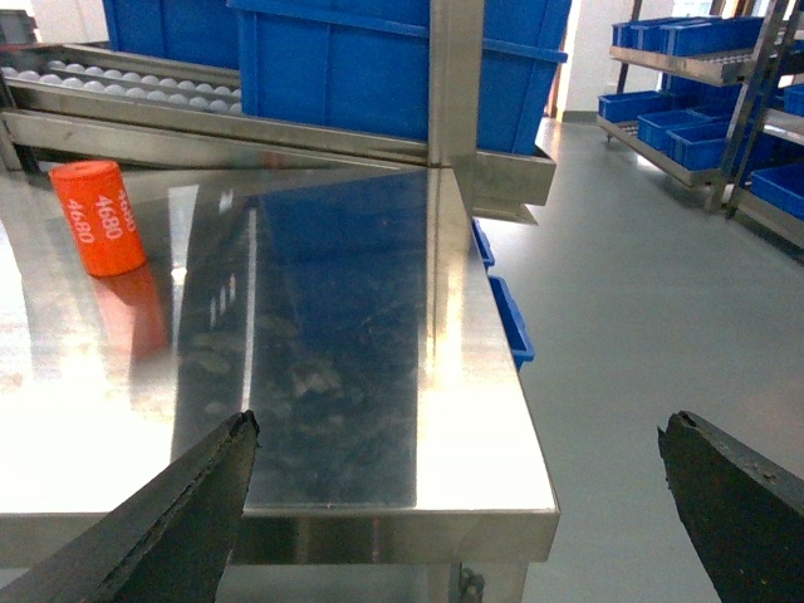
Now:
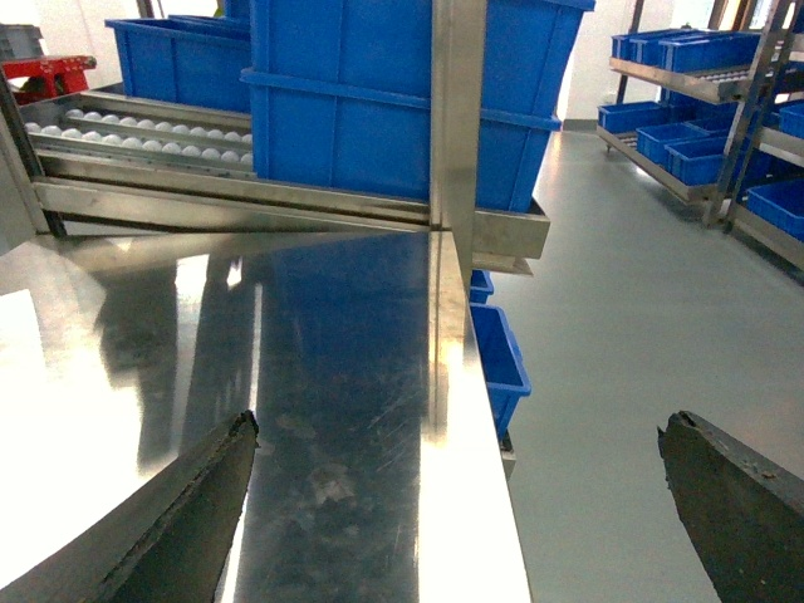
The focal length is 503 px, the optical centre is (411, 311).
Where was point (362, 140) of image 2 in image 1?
[357, 74]
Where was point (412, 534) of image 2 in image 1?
[408, 423]
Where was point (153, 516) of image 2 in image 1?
on the gripper
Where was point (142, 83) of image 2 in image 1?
[129, 39]
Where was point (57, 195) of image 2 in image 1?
[29, 127]
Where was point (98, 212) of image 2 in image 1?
[73, 147]
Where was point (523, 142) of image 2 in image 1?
[527, 76]
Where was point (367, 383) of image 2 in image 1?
[358, 290]
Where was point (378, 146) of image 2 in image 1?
[374, 81]
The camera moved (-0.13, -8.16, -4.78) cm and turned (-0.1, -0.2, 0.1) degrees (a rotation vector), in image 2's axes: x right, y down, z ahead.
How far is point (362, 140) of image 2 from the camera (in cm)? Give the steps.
Match in image 1: (357, 74)
Lens distortion: small
Without the rotation = (357, 74) rotated by (0.1, 0.2, -0.1) degrees = (358, 73)
Disparity in y = 73 - 140 = -67 px
Pixels from centre = 73 - 311 = -238 px
Depth = (focal length · move down - pixels from centre · move ahead) / disparity = (503 · (-8.16) - (-238) · (-4.78)) / (-67) = (-4104.48 - 1137.64) / (-67) = -5242.12 / (-67) = 78.2 cm
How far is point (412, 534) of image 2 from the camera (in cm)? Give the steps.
Match in image 1: (408, 423)
Lens distortion: small
Without the rotation = (408, 423) rotated by (0.1, 0.2, -0.1) degrees = (410, 422)
Disparity in y = 422 - 534 = -112 px
Pixels from centre = 422 - 311 = 111 px
Depth = (focal length · move down - pixels from centre · move ahead) / disparity = (503 · (-8.16) - 111 · (-4.78)) / (-112) = (-4104.48 - (-530.58)) / (-112) = -3573.9 / (-112) = 31.9 cm
